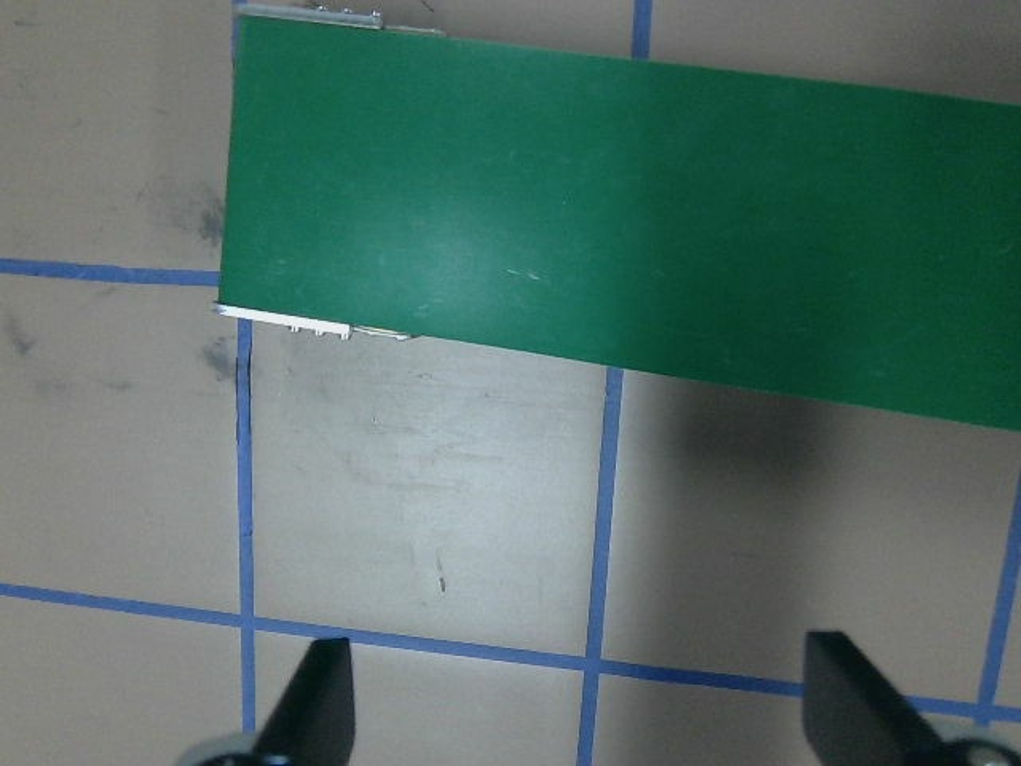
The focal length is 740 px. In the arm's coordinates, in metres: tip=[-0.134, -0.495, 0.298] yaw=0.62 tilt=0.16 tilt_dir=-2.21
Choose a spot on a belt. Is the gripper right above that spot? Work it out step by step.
Belt: pixel (640, 206)
Going straight down, the gripper lands at: (610, 403)
Gap right in the picture ≈ 0.016 m
Gap up in the picture ≈ 0.113 m
Picture right, in the arm's axes = (cos(yaw), sin(yaw)) = (cos(0.62), sin(0.62)) = (0.814, 0.581)
Picture up, in the arm's axes = (-sin(yaw), cos(yaw)) = (-0.581, 0.814)
Move = gap right × picture right + gap up × picture up = 0.016 × (0.814, 0.581) + 0.113 × (-0.581, 0.814) = (-0.053, 0.101) m
New position = tip + move = (-0.134, -0.495) + (-0.053, 0.101) = (-0.187, -0.394) m
Distance to move = √((-0.053)² + 0.101²) = 0.114 m
Lined up (within 0.02 m)? 0.114 ≥ 0.02, so no
